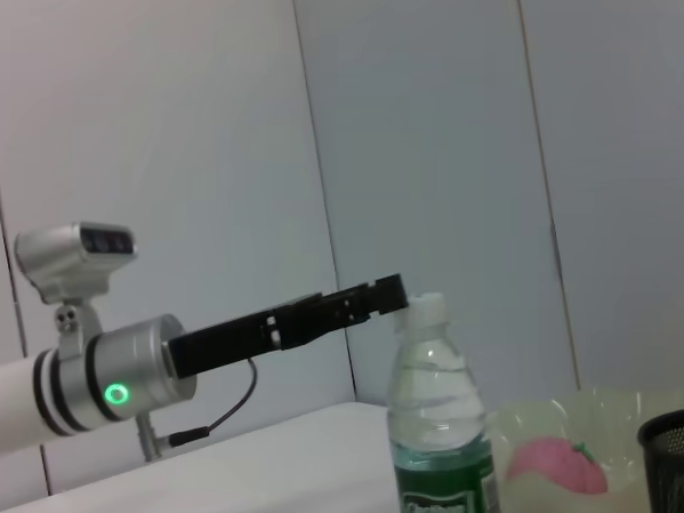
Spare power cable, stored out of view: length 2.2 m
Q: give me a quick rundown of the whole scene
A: A white and silver robot arm with a black gripper reaches in from the left, its tip right by the white cap of a clear bottle with a green label. To the right are a pale wavy-edged container with something pink in or behind it and part of a black mesh holder. Behind it all are plain pale wall panels, with a white surface below.
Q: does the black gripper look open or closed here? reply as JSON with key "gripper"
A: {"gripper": "closed"}
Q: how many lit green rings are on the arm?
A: just one
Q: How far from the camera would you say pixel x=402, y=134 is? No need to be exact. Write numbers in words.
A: seventy-nine centimetres
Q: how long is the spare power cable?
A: The spare power cable is 2.2 m long.
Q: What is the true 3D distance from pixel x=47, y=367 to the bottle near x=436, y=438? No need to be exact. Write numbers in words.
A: twenty-four centimetres
